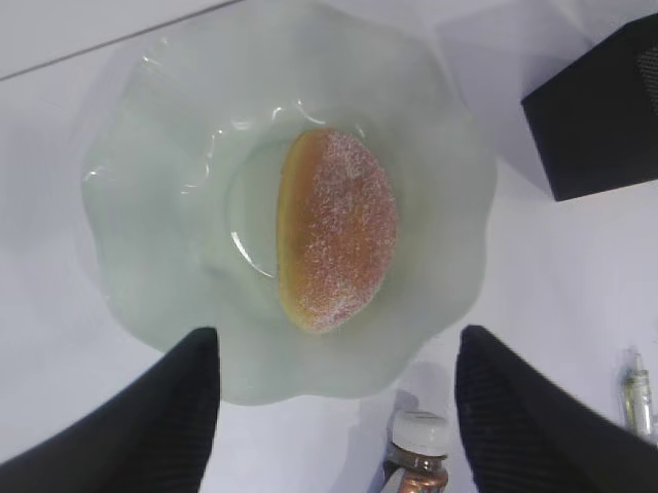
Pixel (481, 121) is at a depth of thirty-three centimetres.
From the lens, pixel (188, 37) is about twenty-seven centimetres away.
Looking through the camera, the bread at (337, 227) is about twenty-six centimetres away.
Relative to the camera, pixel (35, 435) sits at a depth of thirty-one centimetres.
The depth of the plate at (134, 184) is twenty-eight centimetres.
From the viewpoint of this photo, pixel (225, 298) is thirty-one centimetres away.
